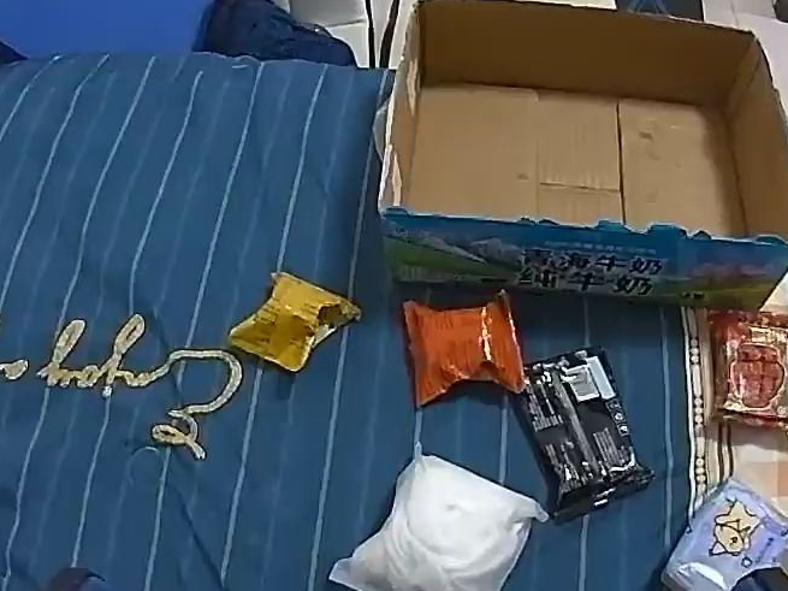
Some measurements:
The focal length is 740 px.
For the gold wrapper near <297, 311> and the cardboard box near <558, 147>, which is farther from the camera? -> cardboard box
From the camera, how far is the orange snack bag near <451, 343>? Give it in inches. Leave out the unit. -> 22.8
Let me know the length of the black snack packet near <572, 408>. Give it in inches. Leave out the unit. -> 4.8
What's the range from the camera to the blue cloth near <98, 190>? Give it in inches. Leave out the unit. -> 25.9
